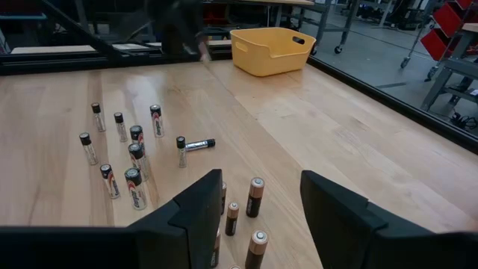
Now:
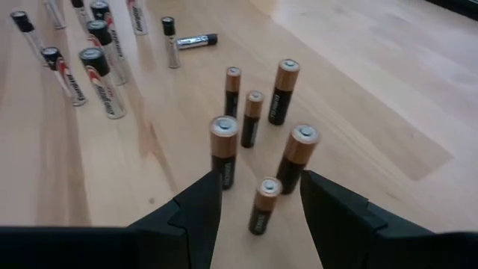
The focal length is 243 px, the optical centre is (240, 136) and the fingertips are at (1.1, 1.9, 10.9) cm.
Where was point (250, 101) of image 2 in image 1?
[230, 209]
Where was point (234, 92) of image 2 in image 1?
[223, 197]
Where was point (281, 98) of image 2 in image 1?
[254, 201]
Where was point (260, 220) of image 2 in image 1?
out of view
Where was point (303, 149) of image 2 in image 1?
[259, 246]
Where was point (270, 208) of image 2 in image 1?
out of view
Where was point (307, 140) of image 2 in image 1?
[260, 241]
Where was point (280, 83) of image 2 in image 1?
[252, 193]
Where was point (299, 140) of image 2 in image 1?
[256, 242]
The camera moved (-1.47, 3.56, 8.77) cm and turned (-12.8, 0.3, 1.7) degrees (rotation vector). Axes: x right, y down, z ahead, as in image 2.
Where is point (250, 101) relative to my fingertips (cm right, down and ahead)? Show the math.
In image 1: (230, 209)
Lens distortion: small
Without the rotation = (230, 209) rotated by (12.8, -0.3, -1.7) degrees = (230, 153)
Shift in y = 153 − 101 = 52 px
Pixels from centre = 153 − 136 = 17 px
Depth = (focal length × move down − pixels from centre × move ahead) ÷ shift = (243 × 3.56 − 17 × 8.77) ÷ 52 = (865.08 − 149.09) ÷ 52 = 715.99 ÷ 52 = 13.8 cm
Right of the camera = (x − centre x) × depth ÷ focal length = (250 − 240) × 13.8 ÷ 243 = 0.6 cm
Down from the camera = (y − centre y) × depth ÷ focal length = (101 − 136) × 13.8 ÷ 243 = -2.0 cm
From the fingertips = (right, down, depth) − fingertips = (0.6, -2.0, 13.8) − (1.1, 1.9, 10.9) = (-0.5, -3.9, 2.9) cm
Between the fingers? no
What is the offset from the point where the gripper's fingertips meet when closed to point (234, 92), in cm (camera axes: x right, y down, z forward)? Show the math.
In image 1: (223, 197)
Lens distortion: small
Without the rotation = (223, 197) rotated by (12.8, -0.3, -1.7) degrees = (223, 142)
Shift in y = 142 − 92 = 50 px
Pixels from centre = 142 − 136 = 6 px
Depth = (focal length × move down − pixels from centre × move ahead) ÷ shift = (243 × 3.56 − 6 × 8.77) ÷ 50 = (865.08 − 52.62) ÷ 50 = 812.46 ÷ 50 = 16.2 cm
Right of the camera = (x − centre x) × depth ÷ focal length = (234 − 240) × 16.2 ÷ 243 = -0.4 cm
Down from the camera = (y − centre y) × depth ÷ focal length = (92 − 136) × 16.2 ÷ 243 = -2.9 cm
From the fingertips = (right, down, depth) − fingertips = (-0.4, -2.9, 16.2) − (1.1, 1.9, 10.9) = (-1.5, -4.8, 5.3) cm
Between the fingers? no
